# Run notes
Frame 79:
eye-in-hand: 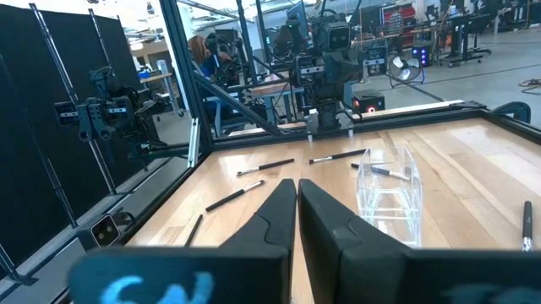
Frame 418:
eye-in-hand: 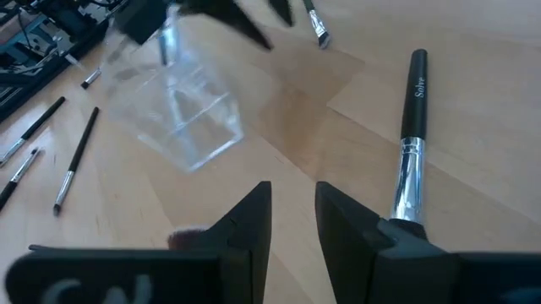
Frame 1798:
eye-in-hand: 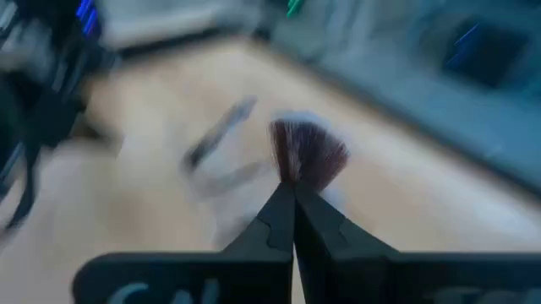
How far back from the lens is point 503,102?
Somewhere near 241.5 cm.

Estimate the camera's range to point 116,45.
Close to 60.3 cm.

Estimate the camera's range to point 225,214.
Approximately 32.6 cm.

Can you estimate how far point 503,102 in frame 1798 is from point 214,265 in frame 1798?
That's roughly 319.9 cm.

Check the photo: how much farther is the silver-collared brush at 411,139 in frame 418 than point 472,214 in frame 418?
Estimated 2.2 cm.

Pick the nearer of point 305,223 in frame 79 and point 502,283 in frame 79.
Point 502,283 in frame 79, by the look of it.

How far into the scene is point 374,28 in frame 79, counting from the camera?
It's roughly 338.2 cm from the lens.

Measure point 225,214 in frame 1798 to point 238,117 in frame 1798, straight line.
My estimate is 19.0 cm.

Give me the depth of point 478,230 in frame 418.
Point 478,230 in frame 418 sits about 12.4 cm away.

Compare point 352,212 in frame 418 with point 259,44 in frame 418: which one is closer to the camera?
Point 352,212 in frame 418 is nearer the lens.

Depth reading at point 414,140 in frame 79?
About 57.8 cm from the camera.

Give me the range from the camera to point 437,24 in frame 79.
Estimated at 351.1 cm.

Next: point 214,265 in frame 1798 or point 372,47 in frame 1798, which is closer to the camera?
Point 214,265 in frame 1798, it seems.

